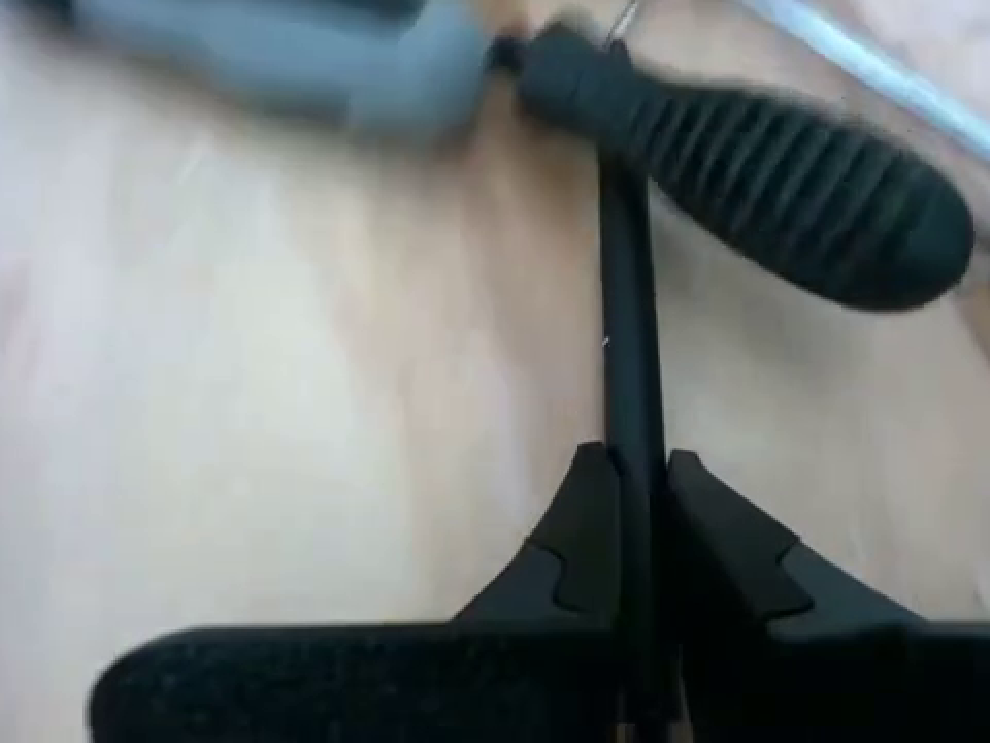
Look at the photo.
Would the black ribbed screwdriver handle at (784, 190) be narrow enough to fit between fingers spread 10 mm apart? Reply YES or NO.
NO.

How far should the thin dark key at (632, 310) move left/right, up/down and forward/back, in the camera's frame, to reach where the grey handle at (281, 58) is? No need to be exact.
Left by 59 mm, up by 43 mm, forward by 4 mm.

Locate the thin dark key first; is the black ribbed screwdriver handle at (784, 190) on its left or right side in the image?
Right.

